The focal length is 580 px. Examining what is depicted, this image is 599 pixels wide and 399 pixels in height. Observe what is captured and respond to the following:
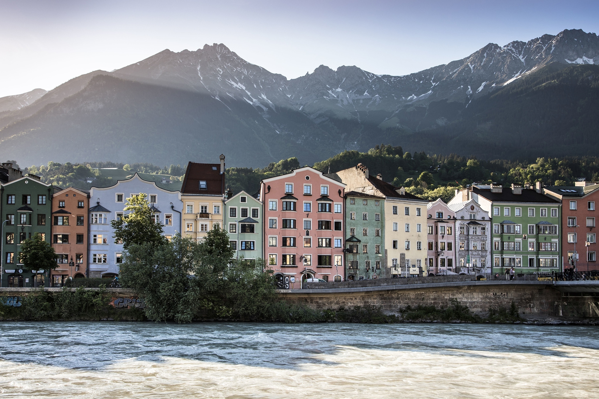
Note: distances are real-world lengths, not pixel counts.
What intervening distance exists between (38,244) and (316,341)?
35.3 m

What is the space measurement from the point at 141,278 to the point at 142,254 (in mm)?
2598

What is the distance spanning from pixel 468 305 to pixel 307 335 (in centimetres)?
2504

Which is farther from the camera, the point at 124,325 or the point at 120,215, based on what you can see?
the point at 120,215

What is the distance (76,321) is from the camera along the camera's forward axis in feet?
182

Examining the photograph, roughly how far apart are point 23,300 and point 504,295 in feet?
170

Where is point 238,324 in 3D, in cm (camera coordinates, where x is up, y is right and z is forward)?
(-1216, -590, 5641)

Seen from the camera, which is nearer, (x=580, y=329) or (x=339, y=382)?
(x=339, y=382)

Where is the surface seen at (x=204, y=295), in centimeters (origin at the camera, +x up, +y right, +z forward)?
(-959, -945, 5762)

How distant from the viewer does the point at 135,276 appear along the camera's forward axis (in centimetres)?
5569

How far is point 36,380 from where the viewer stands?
104 feet

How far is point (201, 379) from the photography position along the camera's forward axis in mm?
32938

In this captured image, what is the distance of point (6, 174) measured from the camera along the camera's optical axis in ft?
261

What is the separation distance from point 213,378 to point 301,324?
82.4 ft

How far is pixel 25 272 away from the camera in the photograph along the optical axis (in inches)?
2744

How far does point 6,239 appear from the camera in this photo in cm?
7094

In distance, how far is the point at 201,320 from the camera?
189 ft

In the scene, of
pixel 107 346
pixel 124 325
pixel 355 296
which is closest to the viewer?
pixel 107 346

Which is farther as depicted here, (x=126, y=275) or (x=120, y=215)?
(x=120, y=215)

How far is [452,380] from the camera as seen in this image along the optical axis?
112 feet

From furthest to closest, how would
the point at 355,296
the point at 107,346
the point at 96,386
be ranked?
1. the point at 355,296
2. the point at 107,346
3. the point at 96,386

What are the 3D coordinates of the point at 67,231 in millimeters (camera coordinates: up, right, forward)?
(-4002, -28942, 72188)

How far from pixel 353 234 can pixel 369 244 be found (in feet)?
8.83
